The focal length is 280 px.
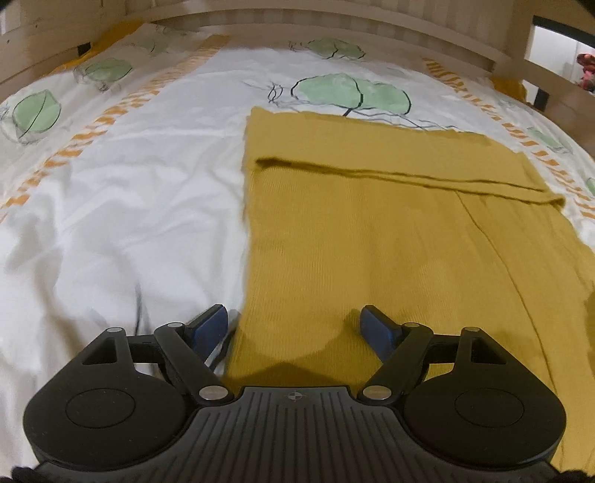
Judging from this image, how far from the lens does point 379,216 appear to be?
0.21 m

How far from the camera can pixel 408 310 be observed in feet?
0.48

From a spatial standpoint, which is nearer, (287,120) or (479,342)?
(479,342)

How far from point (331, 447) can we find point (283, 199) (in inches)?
7.23

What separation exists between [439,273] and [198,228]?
0.553 feet

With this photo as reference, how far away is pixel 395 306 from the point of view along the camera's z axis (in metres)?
0.15

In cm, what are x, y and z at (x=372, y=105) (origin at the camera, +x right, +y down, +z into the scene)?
(13.4, -24.5, 41.4)

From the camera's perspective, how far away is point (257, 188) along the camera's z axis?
216mm

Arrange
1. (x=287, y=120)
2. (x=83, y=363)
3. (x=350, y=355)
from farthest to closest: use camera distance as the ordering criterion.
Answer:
(x=287, y=120), (x=350, y=355), (x=83, y=363)

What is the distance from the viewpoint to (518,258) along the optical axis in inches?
7.07

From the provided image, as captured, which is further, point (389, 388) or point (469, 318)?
point (469, 318)

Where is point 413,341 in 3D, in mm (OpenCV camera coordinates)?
(41, 32, 85)

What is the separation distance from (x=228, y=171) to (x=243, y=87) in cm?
31.9

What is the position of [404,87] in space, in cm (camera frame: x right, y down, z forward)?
(25.9, -38.0, 53.2)

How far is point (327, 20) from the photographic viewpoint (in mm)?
868

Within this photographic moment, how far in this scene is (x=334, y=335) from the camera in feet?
0.45

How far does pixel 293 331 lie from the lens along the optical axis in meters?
0.14

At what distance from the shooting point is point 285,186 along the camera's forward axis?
0.726ft

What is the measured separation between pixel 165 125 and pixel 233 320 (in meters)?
0.30

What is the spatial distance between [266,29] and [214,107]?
2.778 feet

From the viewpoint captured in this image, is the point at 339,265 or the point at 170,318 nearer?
the point at 170,318

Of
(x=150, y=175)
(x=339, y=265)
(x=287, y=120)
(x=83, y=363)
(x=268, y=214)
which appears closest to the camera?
(x=83, y=363)

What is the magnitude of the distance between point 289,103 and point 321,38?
0.76 meters
